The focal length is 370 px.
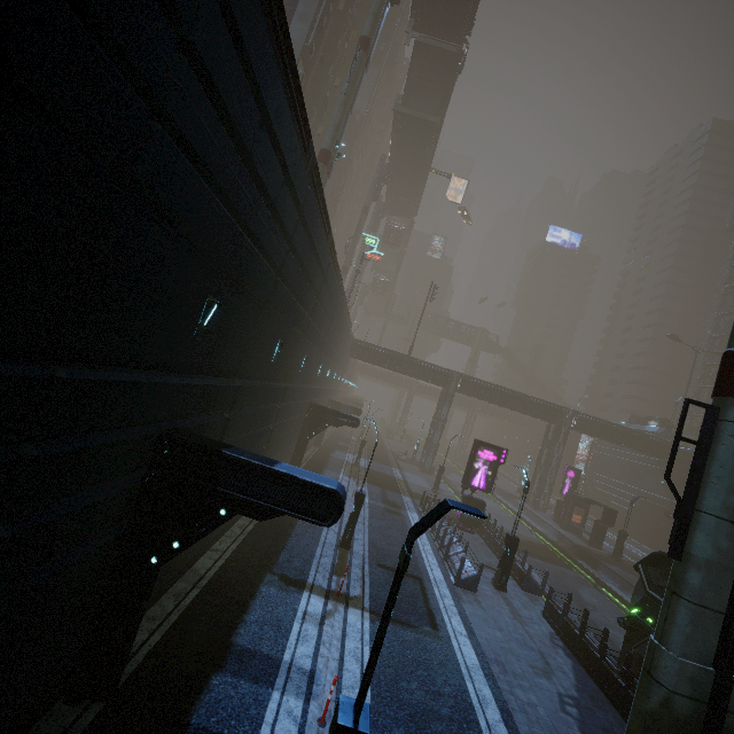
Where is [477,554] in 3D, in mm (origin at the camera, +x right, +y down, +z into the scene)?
(6276, 10634, 20812)

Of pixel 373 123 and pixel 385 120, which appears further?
pixel 385 120

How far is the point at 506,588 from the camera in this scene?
16859 millimetres

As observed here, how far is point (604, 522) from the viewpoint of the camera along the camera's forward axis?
31.7m

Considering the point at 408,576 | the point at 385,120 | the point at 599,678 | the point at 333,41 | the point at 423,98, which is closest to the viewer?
the point at 599,678

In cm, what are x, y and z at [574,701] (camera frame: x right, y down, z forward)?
(614, 992, 1089)

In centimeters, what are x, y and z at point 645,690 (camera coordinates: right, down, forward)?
(584, 680, 771)

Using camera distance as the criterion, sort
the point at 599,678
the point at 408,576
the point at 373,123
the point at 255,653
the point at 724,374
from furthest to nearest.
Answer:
1. the point at 373,123
2. the point at 408,576
3. the point at 599,678
4. the point at 255,653
5. the point at 724,374

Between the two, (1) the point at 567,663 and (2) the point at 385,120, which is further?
(2) the point at 385,120

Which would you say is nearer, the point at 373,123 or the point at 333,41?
the point at 333,41

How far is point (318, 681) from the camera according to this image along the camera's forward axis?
8.56 m

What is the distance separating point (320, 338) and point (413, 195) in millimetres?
45778

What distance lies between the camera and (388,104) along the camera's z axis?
76.7 meters

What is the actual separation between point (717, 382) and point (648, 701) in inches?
272

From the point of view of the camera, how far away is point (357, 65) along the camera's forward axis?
26500 mm

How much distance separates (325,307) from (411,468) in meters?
28.5

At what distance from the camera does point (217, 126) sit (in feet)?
18.1

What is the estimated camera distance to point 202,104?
5.04 metres

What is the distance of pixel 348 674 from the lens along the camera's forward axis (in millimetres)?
9102

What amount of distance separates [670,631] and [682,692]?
1045 millimetres

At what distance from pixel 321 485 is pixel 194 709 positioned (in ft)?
16.6

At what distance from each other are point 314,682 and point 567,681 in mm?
8703

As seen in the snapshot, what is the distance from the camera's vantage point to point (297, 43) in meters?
29.0
